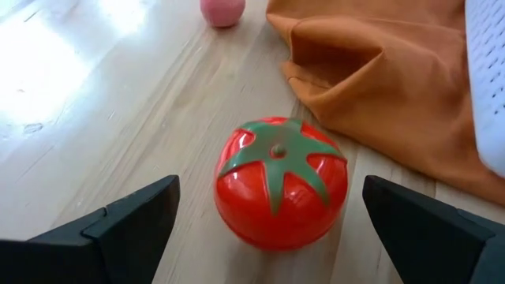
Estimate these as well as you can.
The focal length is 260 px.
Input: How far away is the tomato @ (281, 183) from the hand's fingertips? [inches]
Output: roughly 1.0 inches
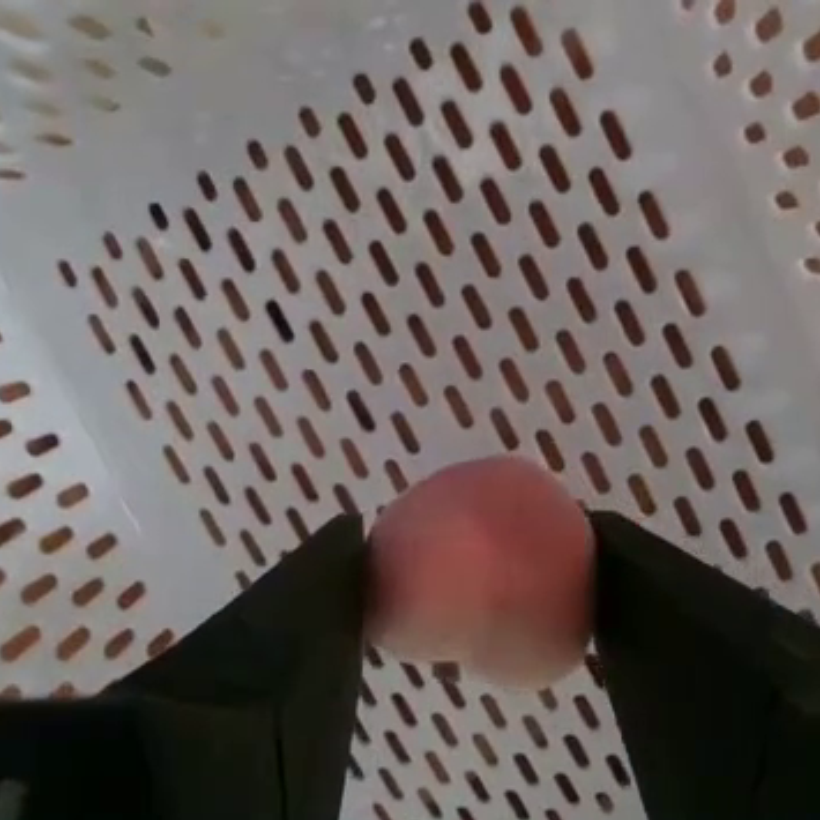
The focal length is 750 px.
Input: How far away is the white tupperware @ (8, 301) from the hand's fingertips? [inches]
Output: roughly 4.0 inches
